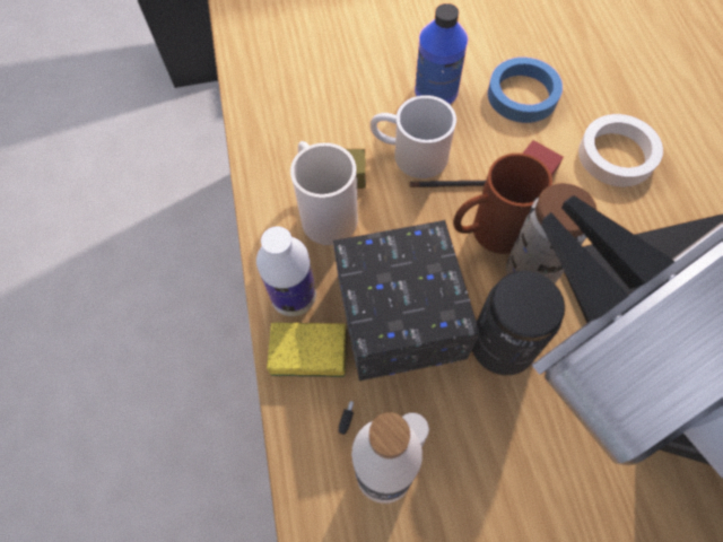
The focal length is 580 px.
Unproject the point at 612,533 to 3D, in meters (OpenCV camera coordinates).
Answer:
(0.256, 0.267, 0.594)

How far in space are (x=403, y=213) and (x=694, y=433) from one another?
19.76 inches

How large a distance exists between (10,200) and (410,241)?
163.9cm

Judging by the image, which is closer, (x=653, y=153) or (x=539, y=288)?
(x=539, y=288)

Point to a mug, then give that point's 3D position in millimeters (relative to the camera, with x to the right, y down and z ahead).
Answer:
(325, 177), at (-45, -117, 732)

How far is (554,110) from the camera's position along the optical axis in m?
0.829

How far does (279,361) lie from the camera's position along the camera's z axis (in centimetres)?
65.1

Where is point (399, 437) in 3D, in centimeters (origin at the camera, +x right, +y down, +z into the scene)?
(2.7, 11.8, 41.4)

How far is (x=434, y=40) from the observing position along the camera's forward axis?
747mm

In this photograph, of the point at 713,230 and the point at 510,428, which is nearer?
the point at 713,230

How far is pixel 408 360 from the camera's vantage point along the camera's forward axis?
2.073ft

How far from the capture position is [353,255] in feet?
2.084

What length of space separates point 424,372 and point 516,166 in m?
0.262

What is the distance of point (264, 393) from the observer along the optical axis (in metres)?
0.663

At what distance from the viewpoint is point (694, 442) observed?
30.6 centimetres

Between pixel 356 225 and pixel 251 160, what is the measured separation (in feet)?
0.595

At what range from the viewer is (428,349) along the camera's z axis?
60.9cm

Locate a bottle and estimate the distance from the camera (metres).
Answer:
(386, 461), 0.436 metres

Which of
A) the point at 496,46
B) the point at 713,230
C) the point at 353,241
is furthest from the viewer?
the point at 496,46

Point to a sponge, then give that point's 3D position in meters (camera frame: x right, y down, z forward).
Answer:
(307, 349), at (-0.060, 0.088, 0.657)
